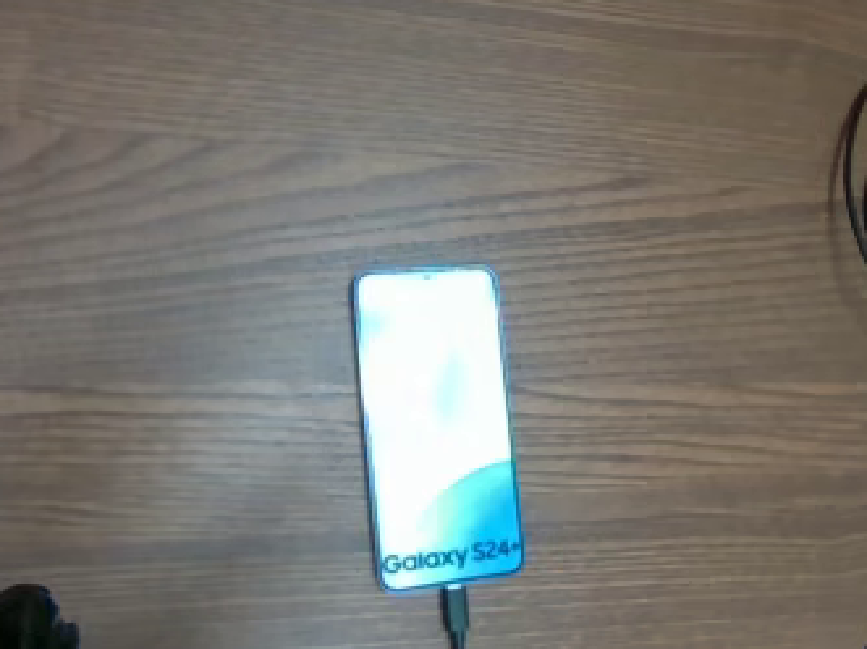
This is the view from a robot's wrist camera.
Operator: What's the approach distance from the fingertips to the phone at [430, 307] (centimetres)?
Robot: 32.5 cm
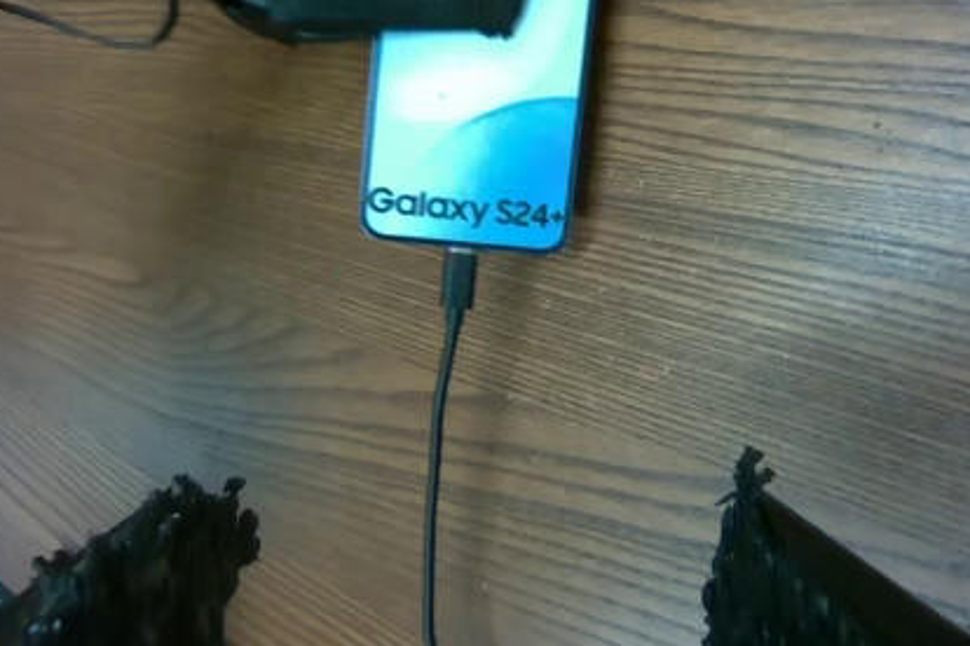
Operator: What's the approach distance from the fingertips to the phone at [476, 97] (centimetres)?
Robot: 20.1 cm
